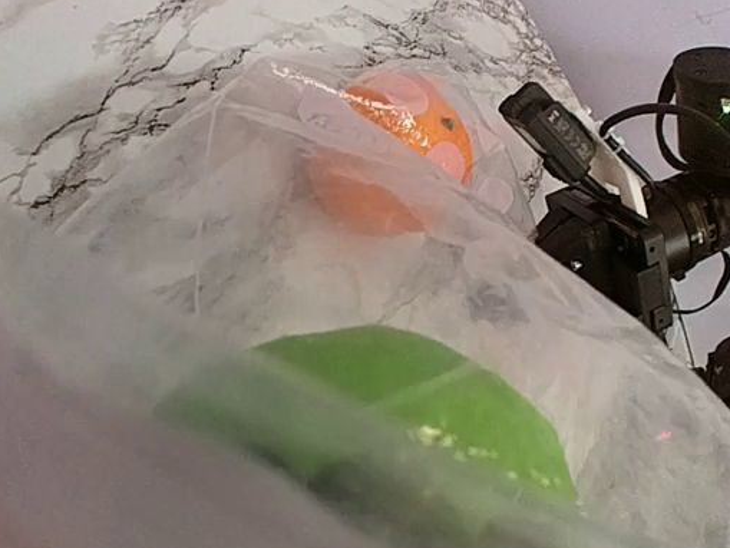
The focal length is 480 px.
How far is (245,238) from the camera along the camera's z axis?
198 mm

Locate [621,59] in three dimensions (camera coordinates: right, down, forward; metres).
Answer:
(0.295, -0.249, 0.469)

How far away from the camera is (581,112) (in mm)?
224

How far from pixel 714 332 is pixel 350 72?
607 millimetres

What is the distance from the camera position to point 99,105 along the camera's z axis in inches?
6.87

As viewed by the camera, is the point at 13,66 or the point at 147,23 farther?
the point at 147,23

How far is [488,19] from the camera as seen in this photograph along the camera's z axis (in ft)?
1.352

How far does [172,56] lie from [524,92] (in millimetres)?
172

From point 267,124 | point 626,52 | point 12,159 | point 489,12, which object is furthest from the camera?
point 626,52

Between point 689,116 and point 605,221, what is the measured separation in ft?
0.262

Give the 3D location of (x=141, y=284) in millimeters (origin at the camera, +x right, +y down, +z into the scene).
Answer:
(-84, 3, 170)

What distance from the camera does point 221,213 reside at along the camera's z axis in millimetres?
198

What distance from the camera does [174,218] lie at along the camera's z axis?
0.186 m

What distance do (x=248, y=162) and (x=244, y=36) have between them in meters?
0.079

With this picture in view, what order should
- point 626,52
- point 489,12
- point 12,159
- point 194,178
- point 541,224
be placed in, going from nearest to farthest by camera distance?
point 12,159
point 194,178
point 541,224
point 489,12
point 626,52

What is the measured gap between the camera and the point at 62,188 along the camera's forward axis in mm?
159

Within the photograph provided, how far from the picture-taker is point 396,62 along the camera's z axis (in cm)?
30.2

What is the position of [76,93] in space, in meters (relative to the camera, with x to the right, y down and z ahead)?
(-0.119, -0.077, 0.169)

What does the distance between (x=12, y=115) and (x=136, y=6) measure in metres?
0.085

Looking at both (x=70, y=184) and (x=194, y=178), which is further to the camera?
(x=194, y=178)

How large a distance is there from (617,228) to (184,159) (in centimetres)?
21.9

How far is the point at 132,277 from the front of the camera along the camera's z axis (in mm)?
168

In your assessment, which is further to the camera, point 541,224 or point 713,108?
point 541,224
